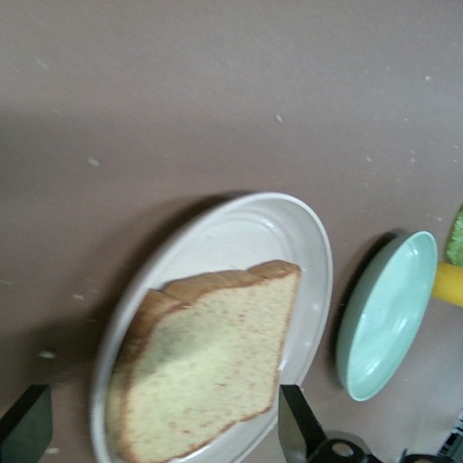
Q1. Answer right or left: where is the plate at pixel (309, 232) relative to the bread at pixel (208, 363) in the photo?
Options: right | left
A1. right

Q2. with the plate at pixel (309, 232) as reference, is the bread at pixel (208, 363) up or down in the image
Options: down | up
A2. down

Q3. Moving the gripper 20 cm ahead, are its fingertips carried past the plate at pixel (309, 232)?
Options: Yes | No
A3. Yes

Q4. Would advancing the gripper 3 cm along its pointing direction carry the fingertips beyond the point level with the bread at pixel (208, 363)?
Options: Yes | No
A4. No

